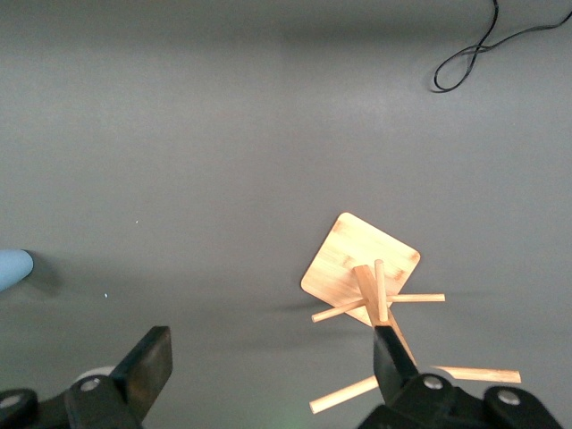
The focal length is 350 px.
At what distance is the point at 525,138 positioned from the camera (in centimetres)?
57.5

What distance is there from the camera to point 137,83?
0.598 metres

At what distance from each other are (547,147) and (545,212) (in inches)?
4.31

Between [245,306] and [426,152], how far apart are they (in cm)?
42.5

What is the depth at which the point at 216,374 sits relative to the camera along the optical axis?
67.3 centimetres

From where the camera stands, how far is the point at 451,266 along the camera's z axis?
614 millimetres

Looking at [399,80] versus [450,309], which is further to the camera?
[450,309]

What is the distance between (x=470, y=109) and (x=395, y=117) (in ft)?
0.408

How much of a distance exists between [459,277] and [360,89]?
0.374m

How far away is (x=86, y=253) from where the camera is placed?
651mm

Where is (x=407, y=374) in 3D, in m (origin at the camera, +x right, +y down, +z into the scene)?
(0.039, 0.052, 0.113)

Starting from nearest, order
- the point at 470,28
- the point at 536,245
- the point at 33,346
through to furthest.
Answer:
the point at 470,28 < the point at 536,245 < the point at 33,346

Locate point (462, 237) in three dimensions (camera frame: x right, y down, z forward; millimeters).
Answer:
(306, 38, 605)

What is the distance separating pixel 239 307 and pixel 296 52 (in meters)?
0.462

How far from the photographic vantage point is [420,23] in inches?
21.96

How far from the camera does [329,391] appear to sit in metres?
0.665

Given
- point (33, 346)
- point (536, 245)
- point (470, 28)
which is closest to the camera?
point (470, 28)

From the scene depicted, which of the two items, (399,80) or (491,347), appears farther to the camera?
(491,347)

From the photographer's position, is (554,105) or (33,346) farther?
(33,346)

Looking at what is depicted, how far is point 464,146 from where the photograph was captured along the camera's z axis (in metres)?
0.582

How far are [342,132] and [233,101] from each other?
0.195 meters

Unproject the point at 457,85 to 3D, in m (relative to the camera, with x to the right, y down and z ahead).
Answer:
(0.279, -0.216, 0.568)

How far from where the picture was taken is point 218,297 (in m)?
0.648
